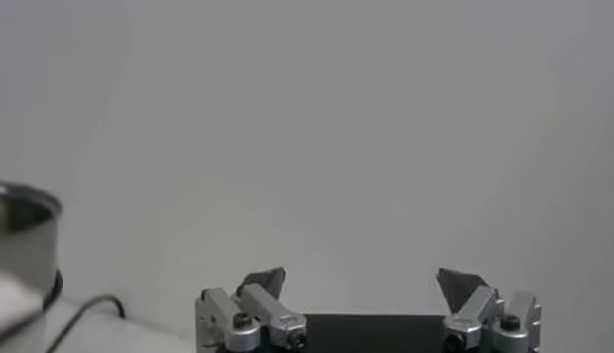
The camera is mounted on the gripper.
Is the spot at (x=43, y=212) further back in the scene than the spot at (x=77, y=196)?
No.
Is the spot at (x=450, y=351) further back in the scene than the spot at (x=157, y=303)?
No.
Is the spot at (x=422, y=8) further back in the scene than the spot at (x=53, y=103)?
No.
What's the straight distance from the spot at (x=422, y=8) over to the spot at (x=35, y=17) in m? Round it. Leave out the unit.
0.57
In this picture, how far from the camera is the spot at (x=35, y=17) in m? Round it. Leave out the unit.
0.64
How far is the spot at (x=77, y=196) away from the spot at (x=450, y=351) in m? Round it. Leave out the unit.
0.64
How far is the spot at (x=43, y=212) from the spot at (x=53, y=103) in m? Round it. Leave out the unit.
0.32
